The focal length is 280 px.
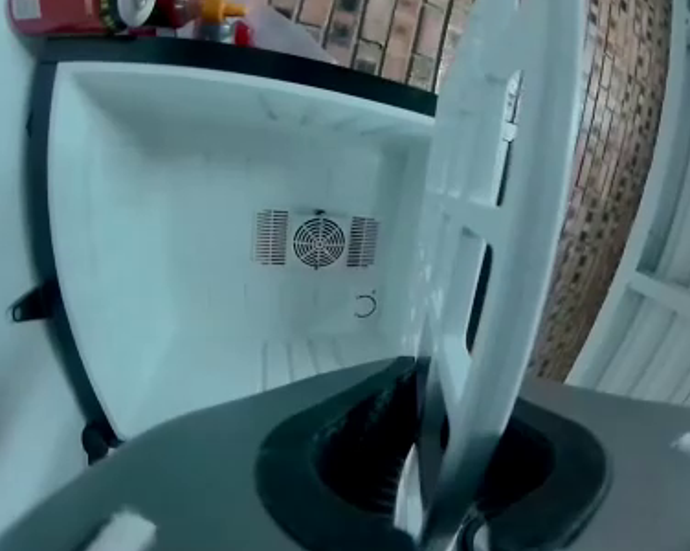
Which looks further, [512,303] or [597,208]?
[597,208]

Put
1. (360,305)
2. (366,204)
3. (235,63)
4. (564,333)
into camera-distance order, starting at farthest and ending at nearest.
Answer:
(564,333)
(360,305)
(366,204)
(235,63)

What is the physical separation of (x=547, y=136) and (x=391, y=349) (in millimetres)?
468

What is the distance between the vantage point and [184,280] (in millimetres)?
437

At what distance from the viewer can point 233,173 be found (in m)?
0.380

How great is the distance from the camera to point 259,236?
42.6 centimetres

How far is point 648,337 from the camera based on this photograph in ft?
3.509

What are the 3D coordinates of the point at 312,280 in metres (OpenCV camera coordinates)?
(-0.053, 0.008, 0.471)

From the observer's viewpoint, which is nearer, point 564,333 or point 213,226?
point 213,226

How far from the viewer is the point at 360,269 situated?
481mm

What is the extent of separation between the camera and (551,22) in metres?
0.029

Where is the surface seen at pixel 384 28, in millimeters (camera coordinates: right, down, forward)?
(49, -483, 411)

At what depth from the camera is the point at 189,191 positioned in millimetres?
382

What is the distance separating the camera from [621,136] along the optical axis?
599mm

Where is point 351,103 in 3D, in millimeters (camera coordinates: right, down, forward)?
(-1, -136, 197)

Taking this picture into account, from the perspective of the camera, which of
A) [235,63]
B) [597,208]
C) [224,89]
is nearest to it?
[235,63]

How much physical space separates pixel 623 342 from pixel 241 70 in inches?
88.34

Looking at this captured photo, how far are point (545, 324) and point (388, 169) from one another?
3.291 ft

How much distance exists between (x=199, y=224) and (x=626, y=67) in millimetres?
1360

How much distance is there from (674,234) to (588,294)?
0.829 m

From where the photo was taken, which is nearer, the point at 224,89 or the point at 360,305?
the point at 224,89

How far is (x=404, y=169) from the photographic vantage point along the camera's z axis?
410 millimetres

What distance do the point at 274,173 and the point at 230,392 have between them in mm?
306
